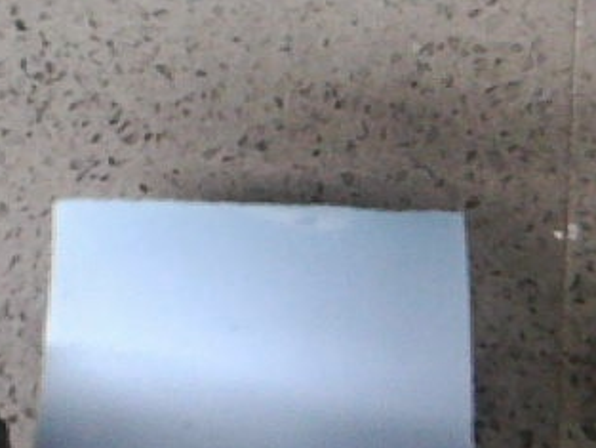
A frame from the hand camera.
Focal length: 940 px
What's the z-distance of the spot at column 368, row 122 from the camera?
19.7 centimeters
What's the z-distance of the block at column 259, row 410 from the camera?
13.0 centimeters
What's the z-distance of the spot at column 400, row 393 from the camera?
13.1 centimeters
What's the z-distance of the spot at column 292, row 332 from the camera?
13.1 centimeters
What's the z-distance of the spot at column 35, row 12 from the camera?
19.8 centimeters
What's the z-distance of the spot at column 412, row 355 from the camera?
13.2 centimeters
Please report the distance between the lens and the spot at column 484, row 187.
19.6 centimeters
Tell me the distance from the viewpoint to the spot at column 456, row 269.
13.4 centimeters
